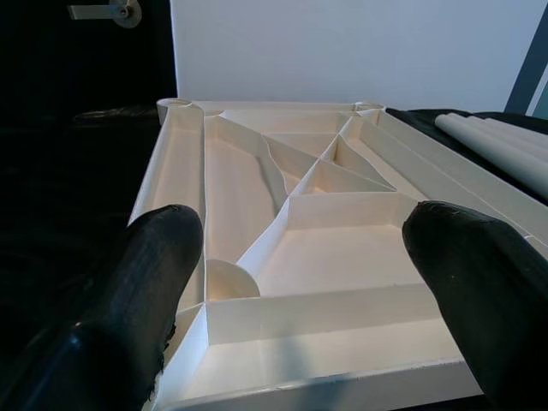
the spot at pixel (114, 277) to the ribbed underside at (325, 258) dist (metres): 0.215
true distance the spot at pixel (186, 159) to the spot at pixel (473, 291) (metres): 0.363
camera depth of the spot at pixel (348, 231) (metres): 0.298
